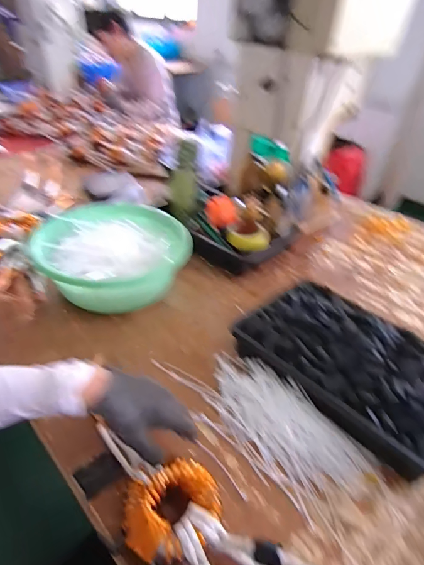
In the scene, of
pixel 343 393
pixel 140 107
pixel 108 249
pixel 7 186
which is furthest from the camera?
pixel 140 107

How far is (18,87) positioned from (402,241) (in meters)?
1.854

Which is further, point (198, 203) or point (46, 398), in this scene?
point (198, 203)

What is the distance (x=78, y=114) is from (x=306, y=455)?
67.22 inches

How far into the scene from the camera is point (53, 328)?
2.334ft

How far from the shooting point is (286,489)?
46.3cm

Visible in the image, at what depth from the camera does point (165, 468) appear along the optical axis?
0.429m

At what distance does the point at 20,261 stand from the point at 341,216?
2.949ft

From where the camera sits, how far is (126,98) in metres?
1.893

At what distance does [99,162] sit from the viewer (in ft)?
4.479

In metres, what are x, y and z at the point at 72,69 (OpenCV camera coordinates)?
(-0.729, -1.096, 1.912)

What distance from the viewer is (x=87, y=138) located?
1.392m

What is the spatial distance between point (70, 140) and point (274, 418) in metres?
1.322

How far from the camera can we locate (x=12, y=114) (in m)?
1.620

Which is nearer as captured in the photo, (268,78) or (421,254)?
(268,78)

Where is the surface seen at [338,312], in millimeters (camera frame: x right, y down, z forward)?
(225, 56, 637)

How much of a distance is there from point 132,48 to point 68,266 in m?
1.569

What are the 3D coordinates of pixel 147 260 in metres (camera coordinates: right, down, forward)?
(-0.132, -0.041, 0.721)

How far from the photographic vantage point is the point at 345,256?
980mm

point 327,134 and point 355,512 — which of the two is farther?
point 327,134

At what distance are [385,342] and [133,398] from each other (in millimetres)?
443

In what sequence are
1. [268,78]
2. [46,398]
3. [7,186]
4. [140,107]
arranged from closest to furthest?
[46,398], [268,78], [7,186], [140,107]

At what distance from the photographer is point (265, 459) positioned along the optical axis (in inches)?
19.51
